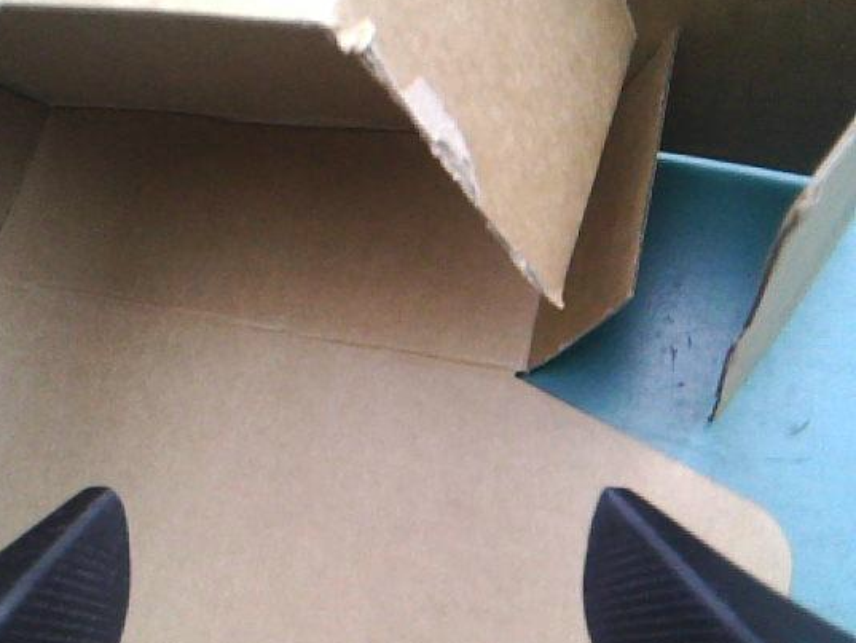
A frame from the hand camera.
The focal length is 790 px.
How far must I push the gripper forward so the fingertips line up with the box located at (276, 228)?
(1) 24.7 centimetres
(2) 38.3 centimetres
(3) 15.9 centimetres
(1) 24.7 centimetres
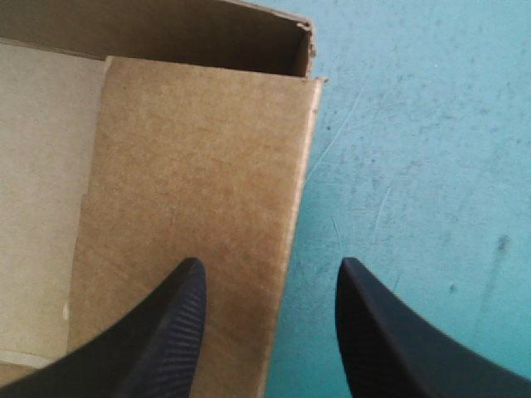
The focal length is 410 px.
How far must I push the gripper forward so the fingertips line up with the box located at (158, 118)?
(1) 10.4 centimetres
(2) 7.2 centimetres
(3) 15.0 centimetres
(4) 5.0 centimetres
(4) 5.0 centimetres
